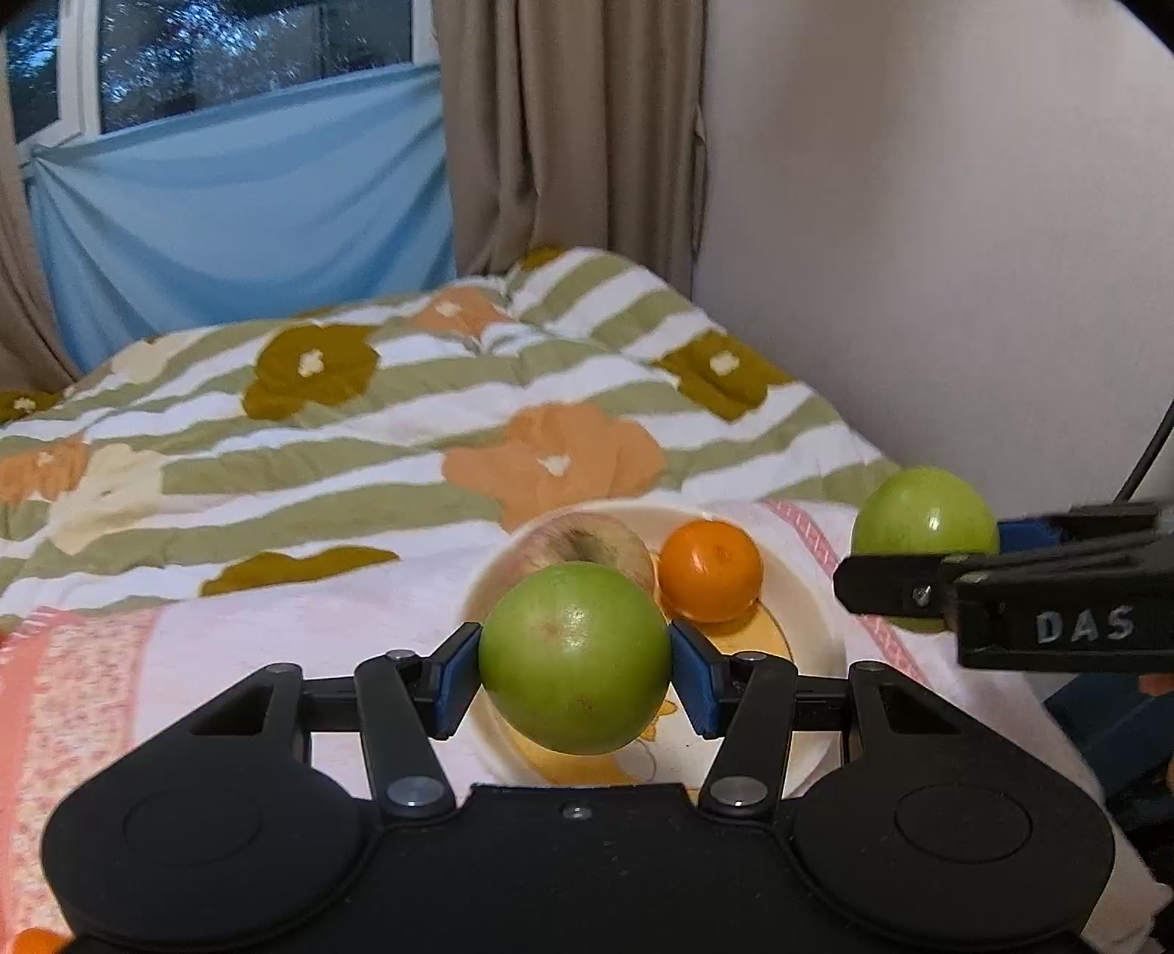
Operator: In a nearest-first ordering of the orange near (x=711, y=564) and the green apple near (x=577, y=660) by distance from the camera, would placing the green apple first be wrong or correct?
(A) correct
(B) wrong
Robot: (A) correct
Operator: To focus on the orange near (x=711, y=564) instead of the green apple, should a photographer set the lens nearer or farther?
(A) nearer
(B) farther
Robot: (B) farther
